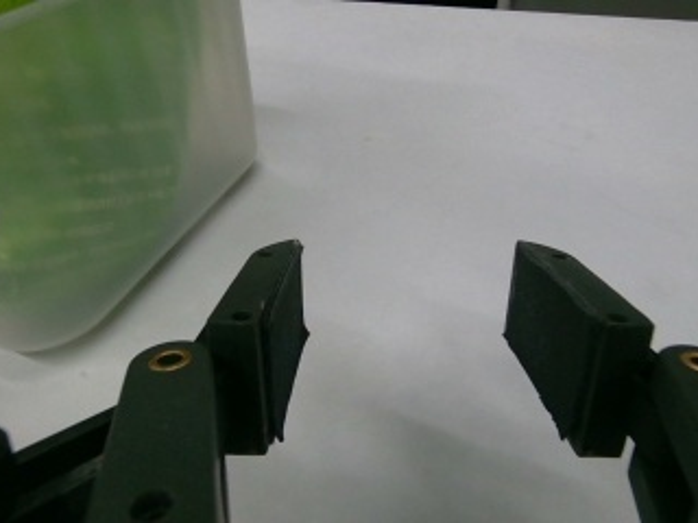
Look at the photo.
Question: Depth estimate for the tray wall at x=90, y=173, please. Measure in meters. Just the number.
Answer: 0.133

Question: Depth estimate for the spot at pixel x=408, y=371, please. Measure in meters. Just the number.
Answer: 0.139

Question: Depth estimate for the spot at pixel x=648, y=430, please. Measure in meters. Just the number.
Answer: 0.066

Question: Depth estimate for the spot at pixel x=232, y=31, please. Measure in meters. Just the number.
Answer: 0.171

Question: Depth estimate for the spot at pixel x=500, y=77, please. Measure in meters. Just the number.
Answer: 0.271

